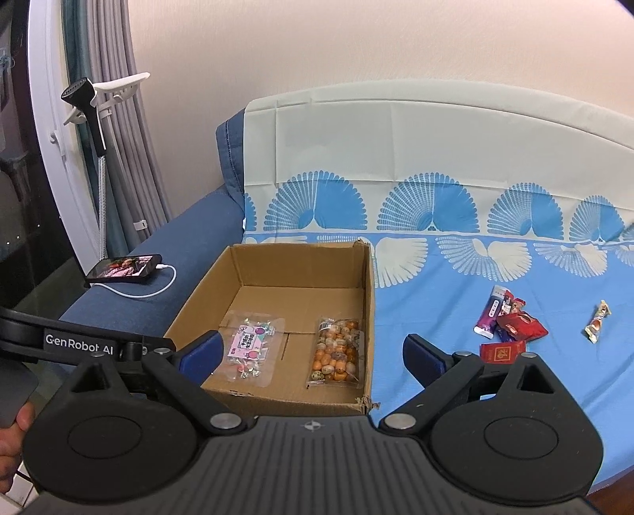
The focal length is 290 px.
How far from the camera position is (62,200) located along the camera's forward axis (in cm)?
84.4

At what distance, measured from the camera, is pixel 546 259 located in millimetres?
597

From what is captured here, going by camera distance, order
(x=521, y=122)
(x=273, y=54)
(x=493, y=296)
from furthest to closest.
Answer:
(x=273, y=54), (x=521, y=122), (x=493, y=296)

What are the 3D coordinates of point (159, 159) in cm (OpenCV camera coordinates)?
(-63.5, -43.8, 105.5)

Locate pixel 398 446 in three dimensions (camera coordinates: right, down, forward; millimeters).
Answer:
(17, 35, 49)

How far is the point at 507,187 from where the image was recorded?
0.653 meters

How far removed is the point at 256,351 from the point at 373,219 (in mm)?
443

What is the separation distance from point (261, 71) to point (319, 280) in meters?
0.723

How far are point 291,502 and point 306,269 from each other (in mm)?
560

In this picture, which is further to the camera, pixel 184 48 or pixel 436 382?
pixel 184 48

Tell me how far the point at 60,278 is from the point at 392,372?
1.942 m

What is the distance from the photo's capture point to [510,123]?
60.1cm

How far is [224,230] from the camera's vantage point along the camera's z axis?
2.387ft

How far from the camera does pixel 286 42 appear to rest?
74.6 centimetres

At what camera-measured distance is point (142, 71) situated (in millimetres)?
851

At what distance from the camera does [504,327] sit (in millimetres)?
444

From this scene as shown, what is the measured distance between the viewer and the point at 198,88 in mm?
873

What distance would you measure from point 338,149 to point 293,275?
1.169ft

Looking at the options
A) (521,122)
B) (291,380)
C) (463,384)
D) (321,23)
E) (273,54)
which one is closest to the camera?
(463,384)

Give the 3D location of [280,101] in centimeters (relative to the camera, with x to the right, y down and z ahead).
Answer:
(-9.1, -45.7, 73.2)

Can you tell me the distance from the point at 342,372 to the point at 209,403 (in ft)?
1.199

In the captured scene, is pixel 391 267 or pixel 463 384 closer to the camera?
pixel 463 384

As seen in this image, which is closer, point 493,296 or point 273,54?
point 493,296
